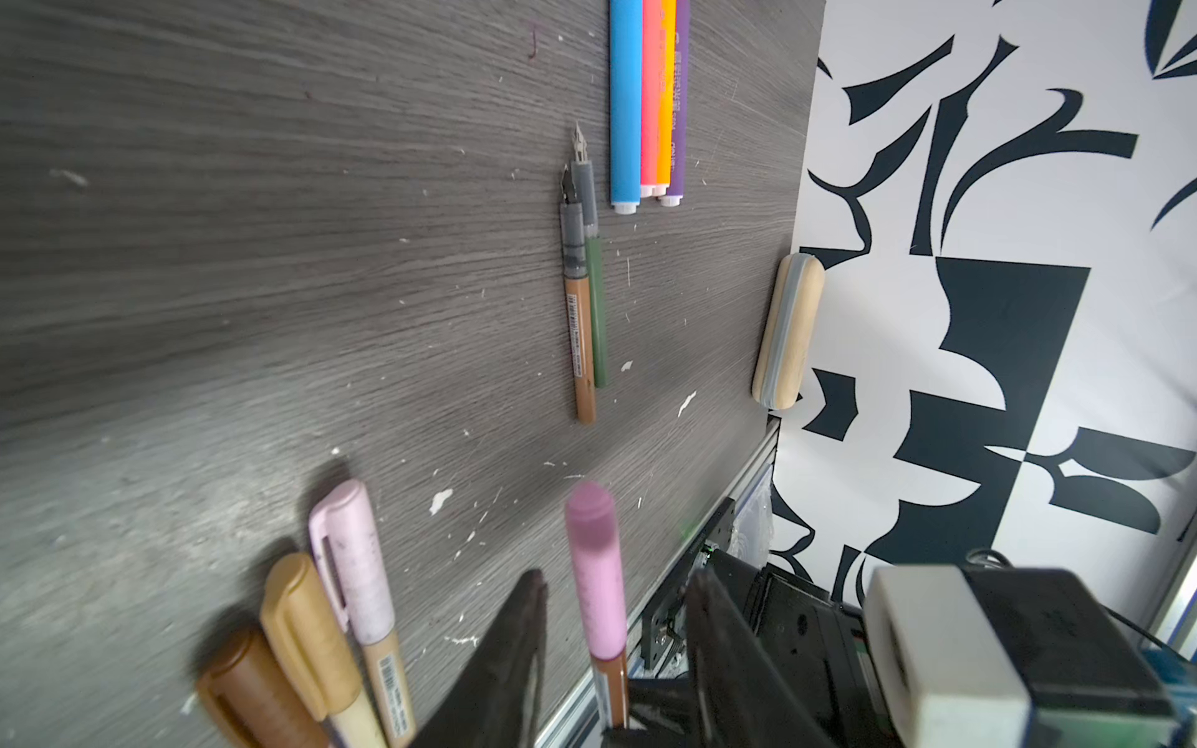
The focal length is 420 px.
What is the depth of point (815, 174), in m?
0.57
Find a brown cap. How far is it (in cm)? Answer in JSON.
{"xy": [251, 702], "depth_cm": 12.1}
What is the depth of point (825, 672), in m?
0.15
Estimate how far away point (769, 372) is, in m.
0.50
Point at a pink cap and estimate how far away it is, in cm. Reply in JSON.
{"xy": [592, 523], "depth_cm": 10.0}
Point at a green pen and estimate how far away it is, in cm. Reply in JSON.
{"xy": [580, 169], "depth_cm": 19.3}
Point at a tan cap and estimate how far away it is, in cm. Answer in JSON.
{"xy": [309, 645], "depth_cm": 13.0}
